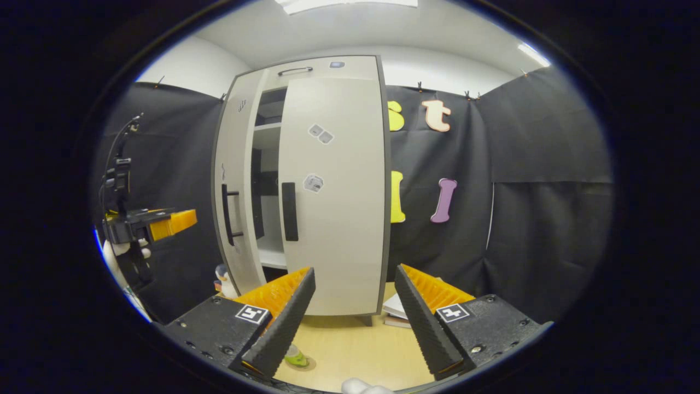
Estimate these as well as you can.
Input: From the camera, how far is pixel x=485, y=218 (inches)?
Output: 34.0 in.
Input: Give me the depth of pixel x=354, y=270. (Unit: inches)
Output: 16.4 in.
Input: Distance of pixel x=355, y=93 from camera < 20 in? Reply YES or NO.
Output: YES.
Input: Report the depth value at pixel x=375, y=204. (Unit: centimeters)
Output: 40.6 cm.
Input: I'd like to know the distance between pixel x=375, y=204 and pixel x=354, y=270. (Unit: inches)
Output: 7.8 in.
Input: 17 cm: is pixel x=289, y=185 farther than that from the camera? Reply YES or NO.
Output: YES.
